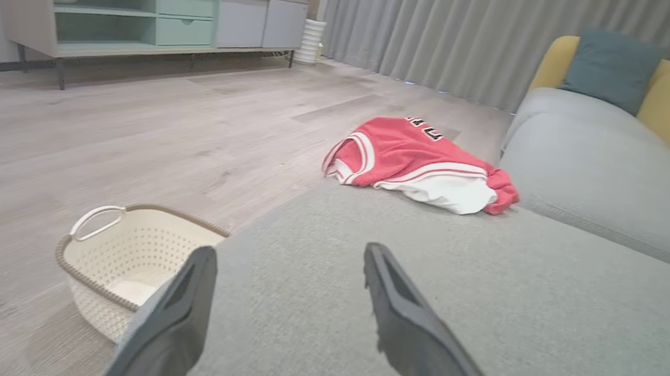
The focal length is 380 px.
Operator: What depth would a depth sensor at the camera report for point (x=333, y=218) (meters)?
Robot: 0.40
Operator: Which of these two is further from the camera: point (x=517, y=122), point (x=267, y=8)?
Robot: point (x=267, y=8)
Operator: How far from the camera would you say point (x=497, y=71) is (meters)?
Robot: 3.59
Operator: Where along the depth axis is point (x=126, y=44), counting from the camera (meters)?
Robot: 1.86
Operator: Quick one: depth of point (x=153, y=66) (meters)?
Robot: 2.31
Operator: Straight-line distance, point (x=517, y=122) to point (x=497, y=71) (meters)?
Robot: 2.03
